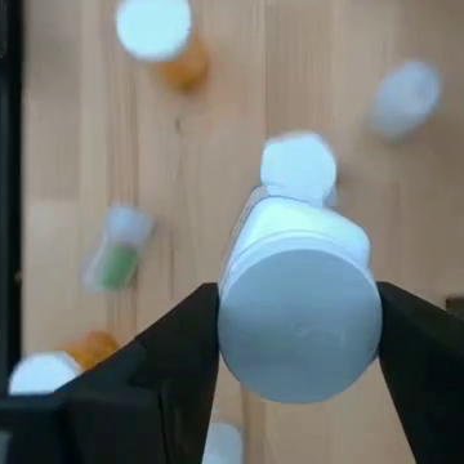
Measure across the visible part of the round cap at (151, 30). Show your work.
True span ≈ 4.4 cm
Endpoints: (117, 30), (191, 30)
Span in the image = 191 - 117 = 74 px
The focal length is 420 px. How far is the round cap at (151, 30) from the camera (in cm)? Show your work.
Depth = focal length × true span / span in the image = 420 × 4.4 / 74 = 25.0 cm
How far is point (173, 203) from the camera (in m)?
0.308
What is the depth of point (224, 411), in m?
0.304
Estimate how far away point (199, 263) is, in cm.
30.6
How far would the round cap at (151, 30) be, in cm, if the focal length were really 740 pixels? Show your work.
Depth = focal length × true span / span in the image = 740 × 4.4 / 74 = 44.0 cm
